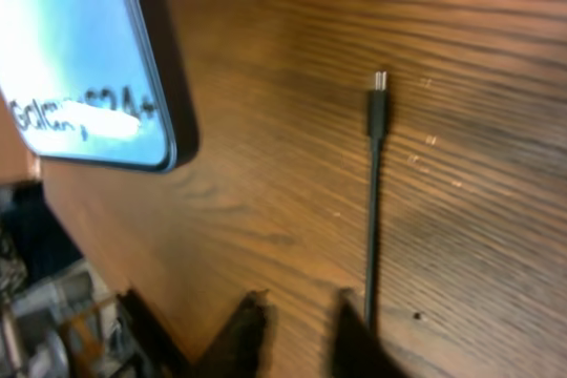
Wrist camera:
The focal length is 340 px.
1. From the camera's view, which way should the silver-tipped connector at (x=380, y=77) be slid if it is meant to get closer to the phone at (x=83, y=57) sideways: left or right?
A. right
B. left
B. left
2. Trimming the picture from its left side, which would disappear sooner: the silver-tipped connector at (x=380, y=77) or the phone at (x=83, y=57)?
A. the phone
B. the silver-tipped connector
A. the phone
3. Suppose a depth sensor's output is colored so far things are bright and near things are dark. Which of the silver-tipped connector at (x=380, y=77) or the phone at (x=83, y=57) shows up darker?
A. the phone
B. the silver-tipped connector
A. the phone
4. With focus locked on the silver-tipped connector at (x=380, y=77), does the phone at (x=83, y=57) sit in front of the focus or behind the focus?
A. behind the focus
B. in front of the focus
B. in front of the focus
